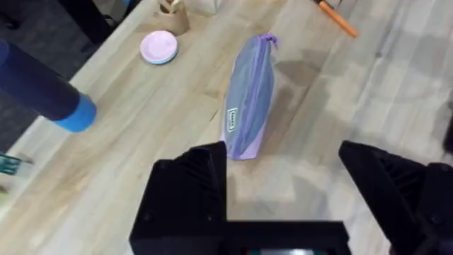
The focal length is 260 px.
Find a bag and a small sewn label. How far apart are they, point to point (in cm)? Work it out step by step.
Bag: pixel (249, 95), depth ≈ 41.8 cm
Small sewn label: pixel (231, 112), depth ≈ 43.4 cm
Difference in the image plane ≈ 3.8 cm
Depth difference = 43.4 − 41.8 = 1.6 cm
Total distance = √(difference in the image plane² + depth difference²) = √(3.8² + 1.6²) = 4.1 cm
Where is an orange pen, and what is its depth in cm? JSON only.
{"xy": [328, 11], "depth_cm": 56.9}
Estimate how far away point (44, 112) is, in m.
0.433
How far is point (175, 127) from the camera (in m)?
0.499
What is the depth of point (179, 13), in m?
0.532
